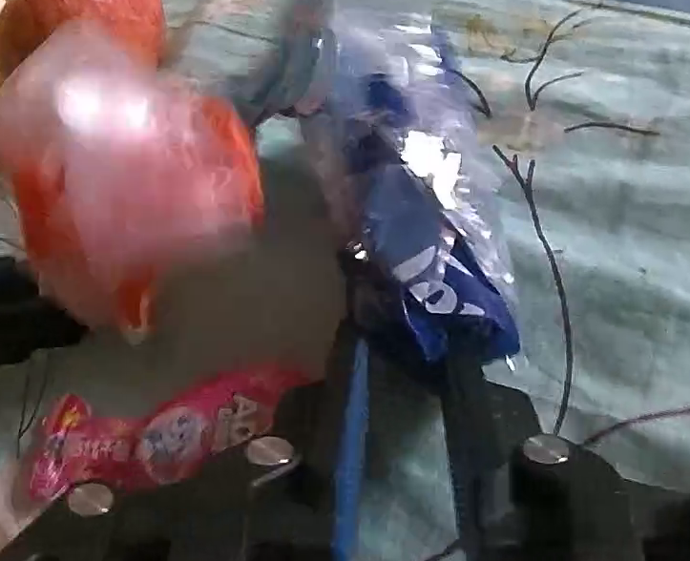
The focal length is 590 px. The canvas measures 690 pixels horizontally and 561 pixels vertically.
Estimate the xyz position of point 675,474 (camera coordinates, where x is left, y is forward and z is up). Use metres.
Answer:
(-0.064, 0.100, -0.041)

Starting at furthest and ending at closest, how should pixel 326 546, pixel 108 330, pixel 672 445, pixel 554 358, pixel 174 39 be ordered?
1. pixel 174 39
2. pixel 108 330
3. pixel 554 358
4. pixel 672 445
5. pixel 326 546

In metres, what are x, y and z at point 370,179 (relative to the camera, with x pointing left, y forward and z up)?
(-0.006, 0.125, 0.022)

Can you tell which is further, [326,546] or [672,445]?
[672,445]

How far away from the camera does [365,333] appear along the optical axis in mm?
120

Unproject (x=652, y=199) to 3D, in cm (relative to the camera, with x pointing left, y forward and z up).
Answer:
(-7.8, 13.4, 1.9)

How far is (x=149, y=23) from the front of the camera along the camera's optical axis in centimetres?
24.6

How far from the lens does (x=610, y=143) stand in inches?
5.85

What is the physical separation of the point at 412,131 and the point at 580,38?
96 mm

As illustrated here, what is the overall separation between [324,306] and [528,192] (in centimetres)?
6.2

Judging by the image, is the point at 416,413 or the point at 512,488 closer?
the point at 512,488

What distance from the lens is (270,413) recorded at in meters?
0.126

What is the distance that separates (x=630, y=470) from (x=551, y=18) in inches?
6.19

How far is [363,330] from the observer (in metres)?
0.120

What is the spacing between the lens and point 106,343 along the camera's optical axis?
0.179 m

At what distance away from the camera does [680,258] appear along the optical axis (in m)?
0.123

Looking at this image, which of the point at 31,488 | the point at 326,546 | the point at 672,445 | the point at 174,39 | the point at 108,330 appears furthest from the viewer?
the point at 174,39

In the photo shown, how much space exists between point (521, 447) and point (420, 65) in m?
0.093

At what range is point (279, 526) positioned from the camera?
0.075m

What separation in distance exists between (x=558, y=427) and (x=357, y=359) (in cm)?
4.6

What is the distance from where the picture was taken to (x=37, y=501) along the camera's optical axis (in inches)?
5.99

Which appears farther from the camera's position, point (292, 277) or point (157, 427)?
point (292, 277)

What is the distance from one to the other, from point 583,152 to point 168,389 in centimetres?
13.3
